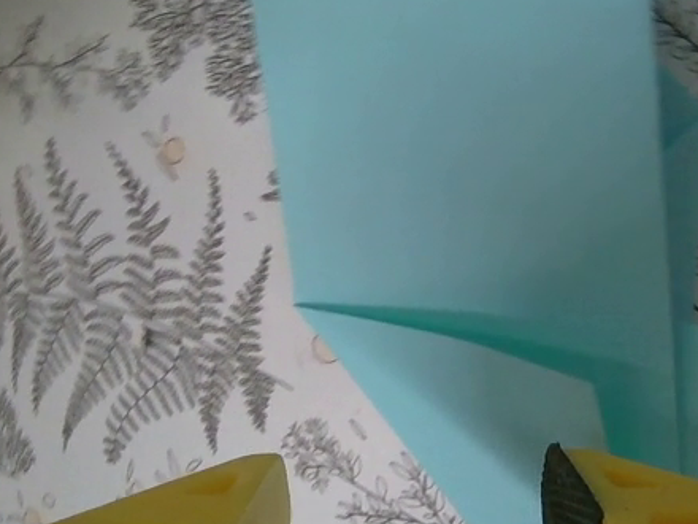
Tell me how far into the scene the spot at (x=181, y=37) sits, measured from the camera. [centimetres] 17.8 centimetres
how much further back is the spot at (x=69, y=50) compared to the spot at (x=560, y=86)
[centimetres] 9.2 centimetres
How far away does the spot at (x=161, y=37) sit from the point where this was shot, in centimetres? 18.2 centimetres
